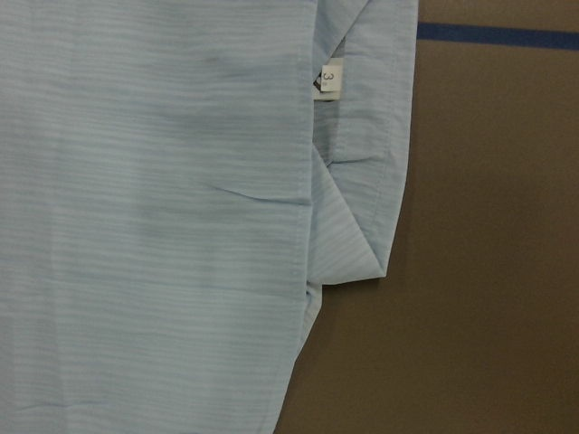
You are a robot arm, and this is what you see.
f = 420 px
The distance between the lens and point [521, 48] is 0.234 m.
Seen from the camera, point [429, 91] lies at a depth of 0.239 m.
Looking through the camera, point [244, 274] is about 0.247 m away.
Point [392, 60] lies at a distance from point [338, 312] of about 0.148 m.
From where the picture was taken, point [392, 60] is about 0.238 m away.
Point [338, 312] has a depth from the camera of 0.244 m.
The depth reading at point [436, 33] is 0.239 m.
